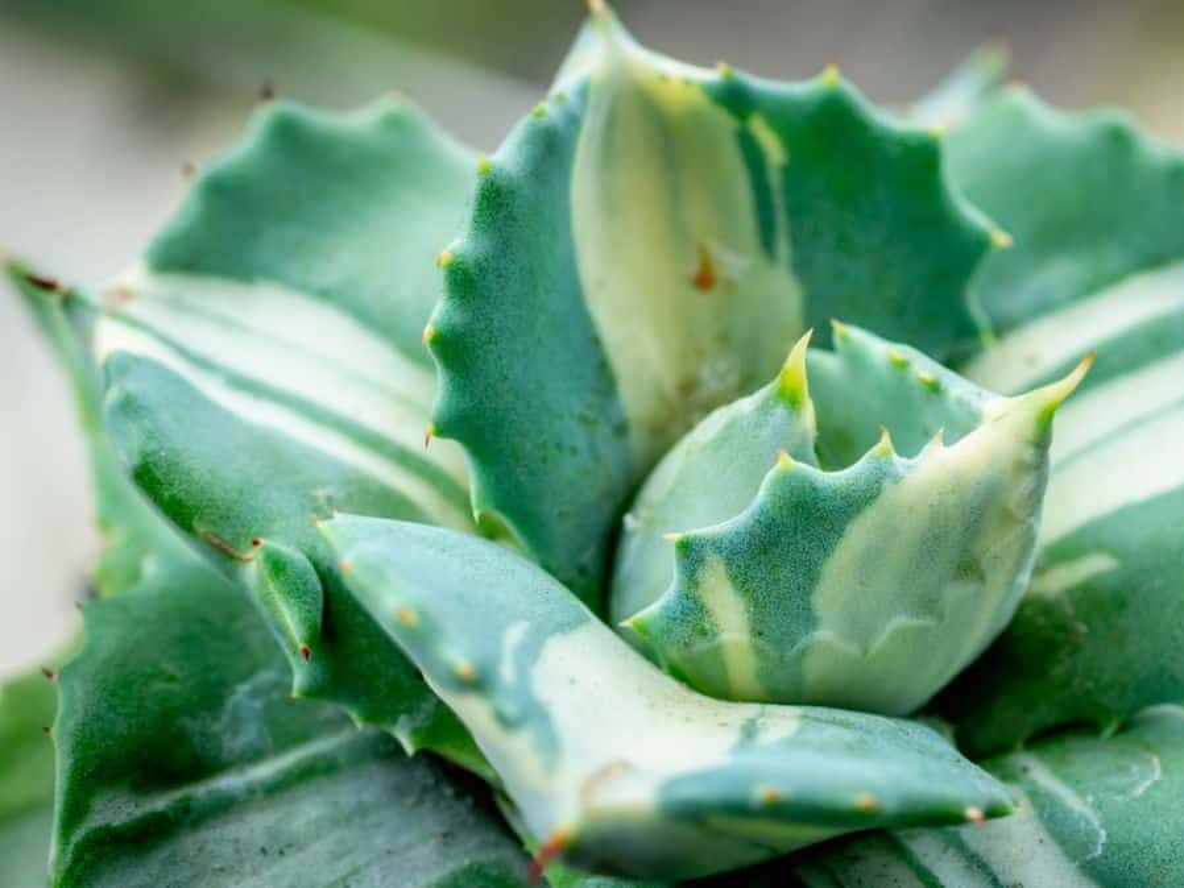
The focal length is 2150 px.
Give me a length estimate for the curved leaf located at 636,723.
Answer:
Best guess, 0.052 m.
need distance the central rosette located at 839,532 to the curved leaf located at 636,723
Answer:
Best guess: 0.022 m.
